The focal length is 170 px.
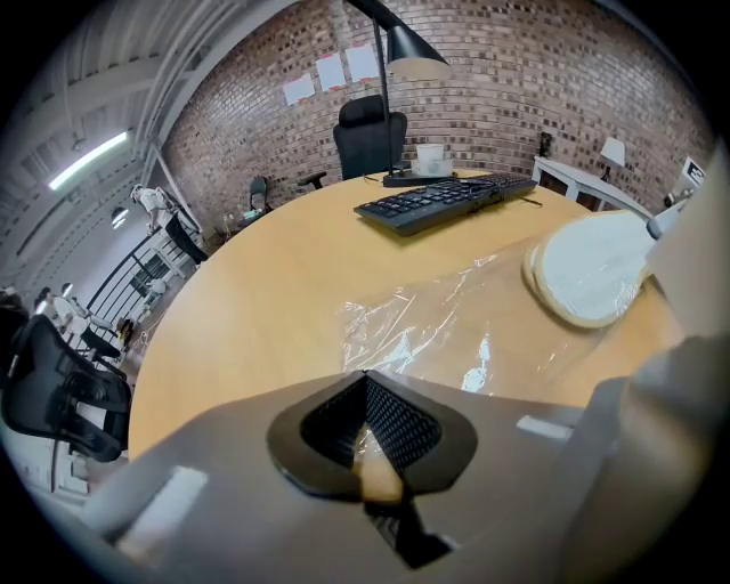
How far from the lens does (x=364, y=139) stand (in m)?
0.943

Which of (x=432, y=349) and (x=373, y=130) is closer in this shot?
(x=432, y=349)

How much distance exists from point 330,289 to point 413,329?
0.342 feet

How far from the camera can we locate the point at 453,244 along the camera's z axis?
0.208 meters

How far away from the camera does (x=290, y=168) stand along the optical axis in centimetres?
160.0

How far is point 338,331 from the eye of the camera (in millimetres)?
152

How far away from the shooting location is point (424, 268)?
18.5cm

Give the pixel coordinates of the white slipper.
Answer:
(587,268)

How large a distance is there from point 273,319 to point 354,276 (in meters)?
0.106

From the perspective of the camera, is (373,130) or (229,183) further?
(229,183)

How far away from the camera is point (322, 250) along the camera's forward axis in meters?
0.257

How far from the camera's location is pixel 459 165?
1.126m

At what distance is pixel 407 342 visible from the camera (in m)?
0.128

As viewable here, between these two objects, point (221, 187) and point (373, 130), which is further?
point (221, 187)

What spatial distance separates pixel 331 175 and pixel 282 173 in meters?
0.654

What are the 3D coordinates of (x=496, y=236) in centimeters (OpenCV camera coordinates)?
(19.1, -7.6, 20.5)

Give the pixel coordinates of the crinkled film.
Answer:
(434, 325)

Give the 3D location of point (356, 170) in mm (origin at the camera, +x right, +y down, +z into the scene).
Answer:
(-52, -857, 1094)

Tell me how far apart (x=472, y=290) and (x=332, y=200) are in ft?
1.362
